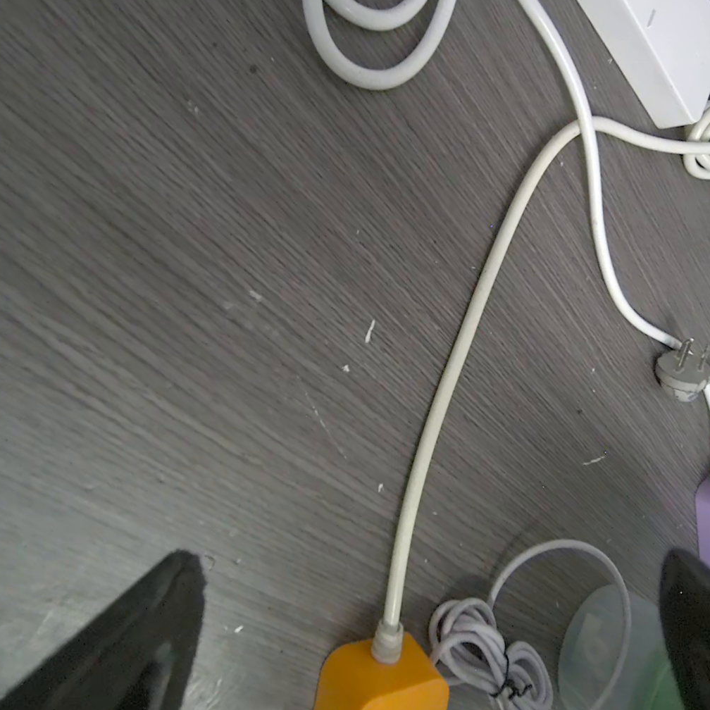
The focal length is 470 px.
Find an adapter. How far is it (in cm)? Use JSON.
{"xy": [381, 706], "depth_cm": 18.6}
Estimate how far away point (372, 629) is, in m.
0.22
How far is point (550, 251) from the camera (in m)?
0.26
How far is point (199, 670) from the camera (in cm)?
17.4
